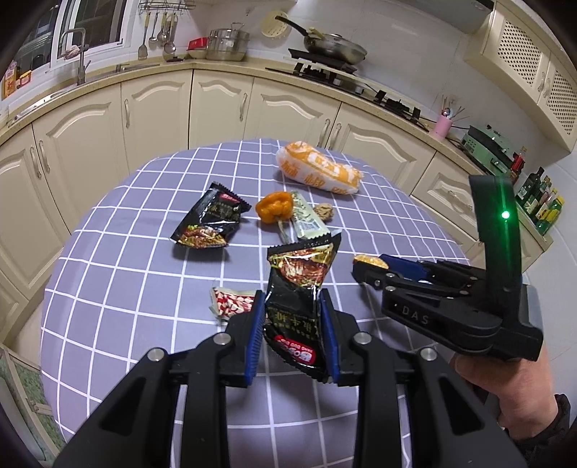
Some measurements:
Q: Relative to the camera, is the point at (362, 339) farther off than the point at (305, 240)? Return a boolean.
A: False
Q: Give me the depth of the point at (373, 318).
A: Roughly 183 mm.
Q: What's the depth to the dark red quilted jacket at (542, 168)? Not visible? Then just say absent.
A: absent
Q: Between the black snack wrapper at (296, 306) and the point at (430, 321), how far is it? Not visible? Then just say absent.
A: Roughly 80 mm.
